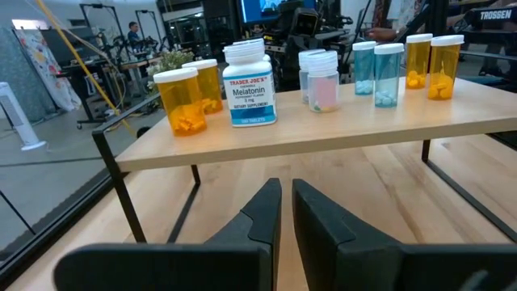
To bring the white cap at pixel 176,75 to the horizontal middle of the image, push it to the right.
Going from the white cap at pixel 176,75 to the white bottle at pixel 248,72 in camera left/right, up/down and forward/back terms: 0.071 m to the right, 0.002 m up and 0.002 m back.
